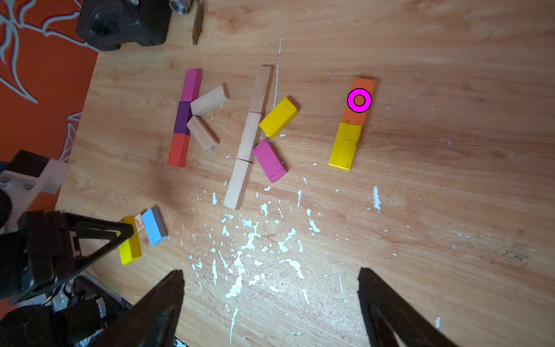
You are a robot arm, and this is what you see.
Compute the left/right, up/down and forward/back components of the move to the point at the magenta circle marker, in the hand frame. 119 millimeters to the right, 47 millimeters up and 218 millimeters forward to get there.
